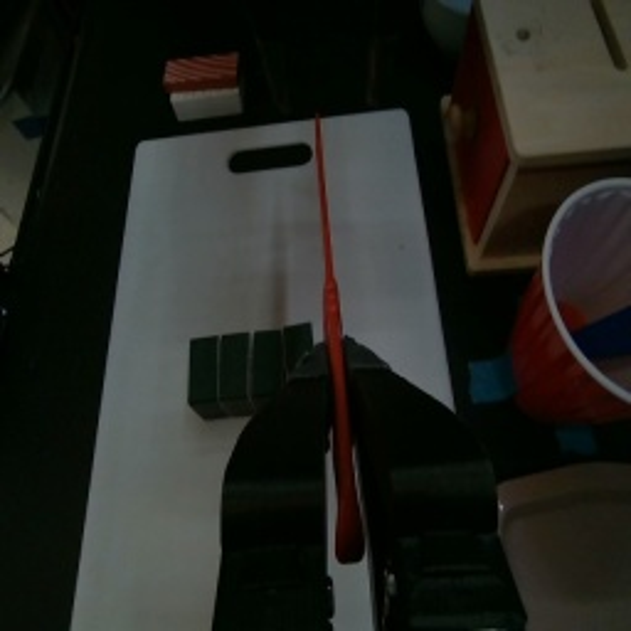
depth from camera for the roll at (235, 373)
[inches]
10.8 inches

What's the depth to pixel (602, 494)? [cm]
25.8 centimetres

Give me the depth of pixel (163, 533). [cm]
27.6 centimetres

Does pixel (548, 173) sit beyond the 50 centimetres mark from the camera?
No

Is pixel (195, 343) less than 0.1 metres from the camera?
No

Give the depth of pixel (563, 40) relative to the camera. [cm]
25.8 centimetres

